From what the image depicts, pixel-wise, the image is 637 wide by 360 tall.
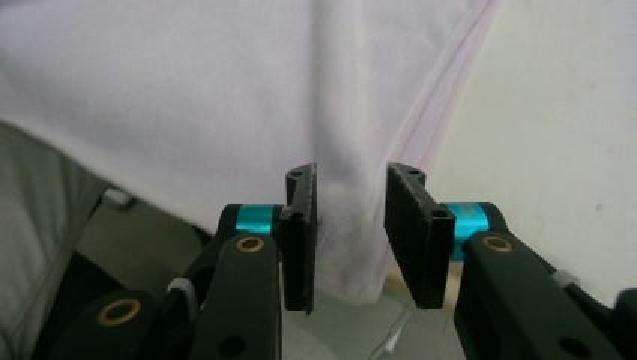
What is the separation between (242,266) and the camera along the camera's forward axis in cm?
6.3

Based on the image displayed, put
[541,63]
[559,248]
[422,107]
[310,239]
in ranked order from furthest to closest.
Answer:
[541,63], [422,107], [559,248], [310,239]

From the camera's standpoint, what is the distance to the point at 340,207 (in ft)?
0.462

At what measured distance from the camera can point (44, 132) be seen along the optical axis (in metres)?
0.191

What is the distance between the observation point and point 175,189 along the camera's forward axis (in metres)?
0.161

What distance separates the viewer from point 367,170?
14.8 centimetres

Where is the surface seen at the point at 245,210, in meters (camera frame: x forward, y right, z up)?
(0.082, -0.018, -0.008)

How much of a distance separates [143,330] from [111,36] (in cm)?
22.1

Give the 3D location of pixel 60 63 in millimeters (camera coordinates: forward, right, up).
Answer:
(197, -156, 71)

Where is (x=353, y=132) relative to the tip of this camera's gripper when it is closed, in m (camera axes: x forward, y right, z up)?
(0.049, 0.009, 0.030)

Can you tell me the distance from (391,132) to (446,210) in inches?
3.75

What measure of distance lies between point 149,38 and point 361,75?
137mm

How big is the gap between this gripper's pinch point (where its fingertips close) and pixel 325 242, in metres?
0.026

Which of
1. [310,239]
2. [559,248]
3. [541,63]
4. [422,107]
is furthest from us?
[541,63]

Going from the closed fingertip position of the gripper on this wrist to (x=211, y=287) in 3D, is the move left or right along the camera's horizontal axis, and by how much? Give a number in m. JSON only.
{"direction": "left", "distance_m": 0.028}

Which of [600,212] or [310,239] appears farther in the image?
[600,212]

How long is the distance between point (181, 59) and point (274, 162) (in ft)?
0.316

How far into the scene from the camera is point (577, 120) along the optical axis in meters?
0.170

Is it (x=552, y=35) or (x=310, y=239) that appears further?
(x=552, y=35)

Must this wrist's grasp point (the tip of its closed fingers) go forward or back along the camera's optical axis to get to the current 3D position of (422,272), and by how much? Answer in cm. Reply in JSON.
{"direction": "back", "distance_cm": 3.9}

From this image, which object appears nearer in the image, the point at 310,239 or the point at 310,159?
the point at 310,239

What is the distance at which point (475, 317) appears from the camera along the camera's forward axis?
0.215ft

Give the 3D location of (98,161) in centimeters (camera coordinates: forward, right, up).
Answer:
(17.7, -12.0, 1.0)

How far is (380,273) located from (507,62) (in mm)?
158

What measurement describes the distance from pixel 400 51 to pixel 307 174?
139 millimetres

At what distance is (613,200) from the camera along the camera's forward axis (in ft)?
0.476

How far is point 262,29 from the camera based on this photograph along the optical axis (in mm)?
211
